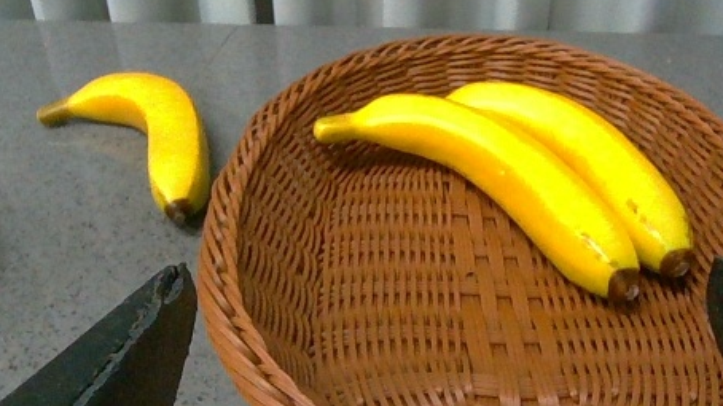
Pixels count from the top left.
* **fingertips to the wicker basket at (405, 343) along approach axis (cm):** 11.6
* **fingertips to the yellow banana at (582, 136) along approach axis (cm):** 23.2
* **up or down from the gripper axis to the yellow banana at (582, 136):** down
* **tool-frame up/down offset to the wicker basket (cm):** 14.5 down
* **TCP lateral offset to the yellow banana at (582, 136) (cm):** 10.5 to the right
